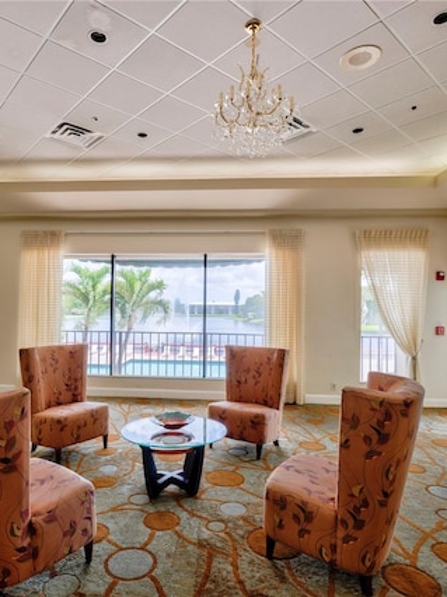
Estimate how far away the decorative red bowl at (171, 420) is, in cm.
310.5
